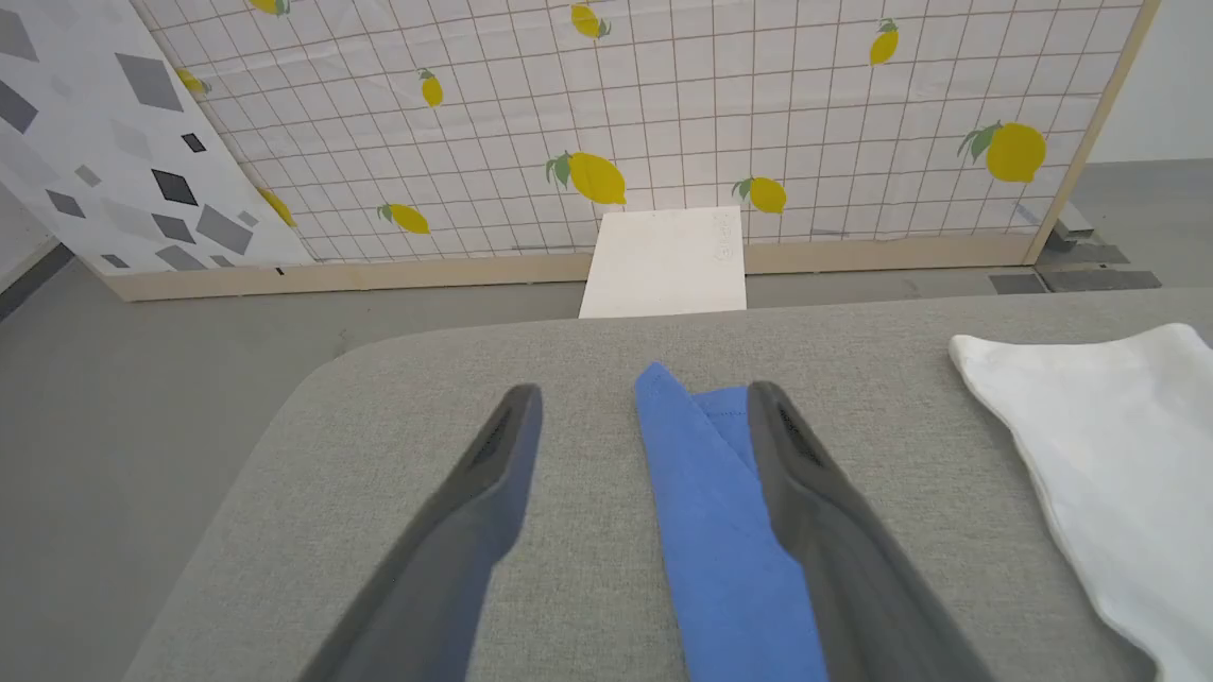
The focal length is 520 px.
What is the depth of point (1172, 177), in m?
0.89
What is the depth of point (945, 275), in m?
0.86
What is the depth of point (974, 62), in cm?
62.8
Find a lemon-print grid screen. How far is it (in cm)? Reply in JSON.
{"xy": [637, 106], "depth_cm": 71.8}
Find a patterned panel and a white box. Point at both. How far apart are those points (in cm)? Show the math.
Patterned panel: pixel (75, 128), depth ≈ 80.8 cm
White box: pixel (669, 260), depth ≈ 75.6 cm
Difference across the image ≈ 100.0 cm
Depth difference = 80.8 - 75.6 = 5.2 cm
Total distance = √(difference across the image² + depth difference²) = √(100.0² + 5.2²) = 100.1 cm
